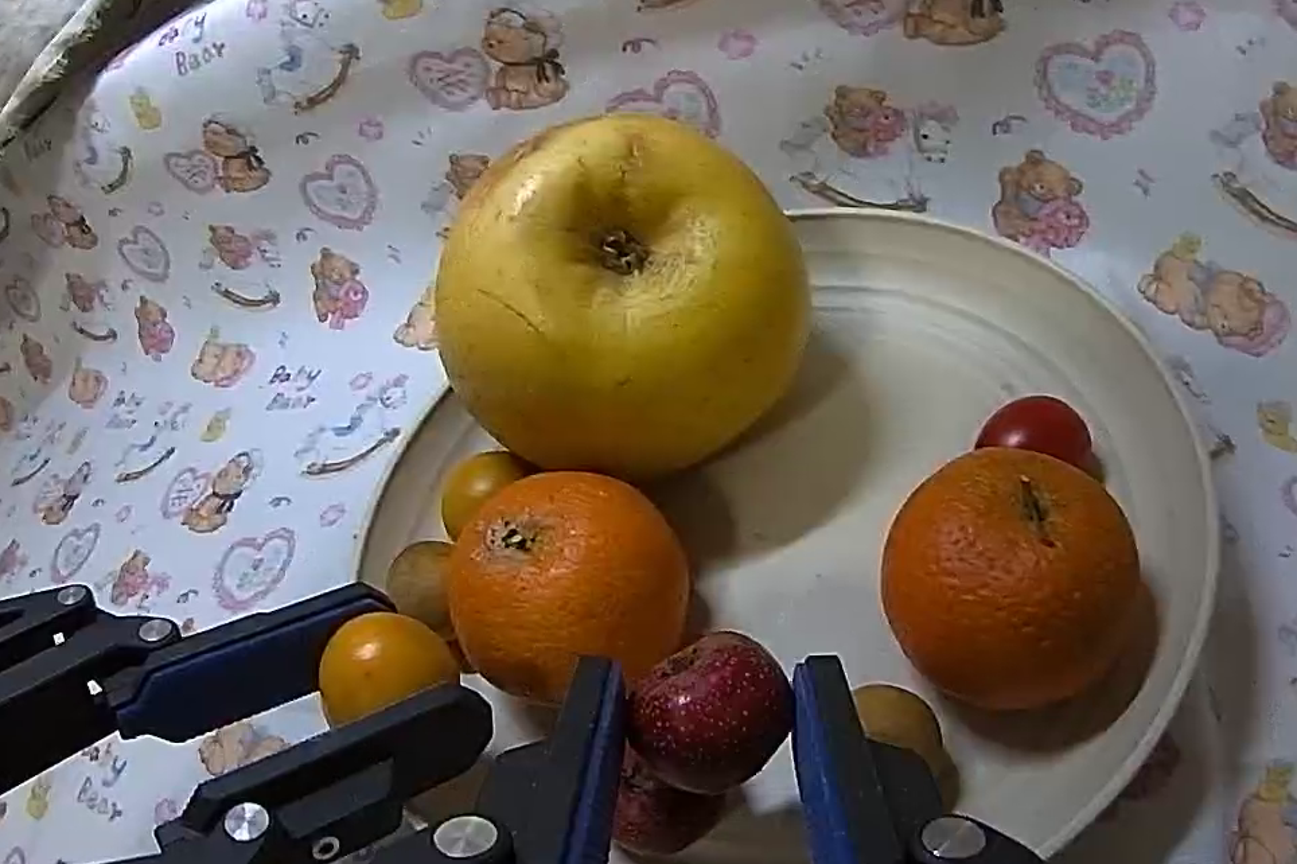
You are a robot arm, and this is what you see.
The physical width of the big yellow apple comes out to 80 mm.
From where the picture was taken, the small orange fruit at (569, 569) is about 152 mm away.
The plate is at a depth of 215 mm.
